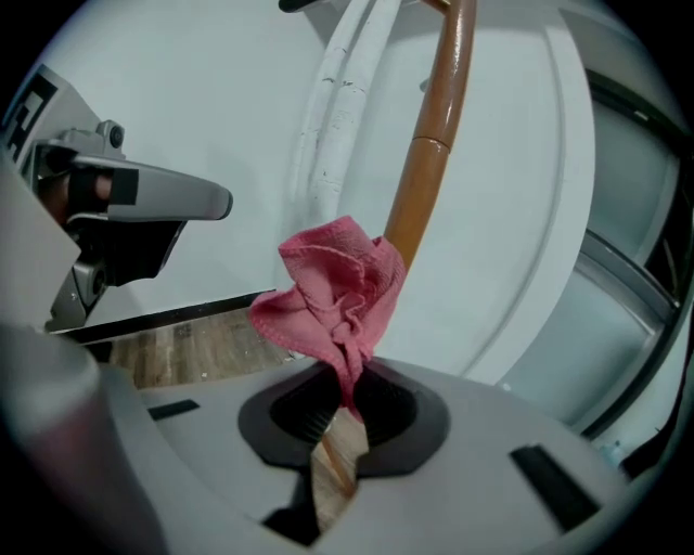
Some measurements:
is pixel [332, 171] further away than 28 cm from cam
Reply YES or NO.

YES

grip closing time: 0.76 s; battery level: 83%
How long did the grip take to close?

0.76 s

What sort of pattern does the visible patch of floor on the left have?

It has a brownish wood-grain pattern.

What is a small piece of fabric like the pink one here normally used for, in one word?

Wiping

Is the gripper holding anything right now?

Yes, it is pinching a bunched-up pink cloth.

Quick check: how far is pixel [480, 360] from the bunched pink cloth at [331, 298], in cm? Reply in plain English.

I get 52.4 cm.

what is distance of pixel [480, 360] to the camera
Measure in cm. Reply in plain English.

Looks like 36.1 cm.

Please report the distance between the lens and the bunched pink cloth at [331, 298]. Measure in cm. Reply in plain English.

Approximately 9.7 cm.

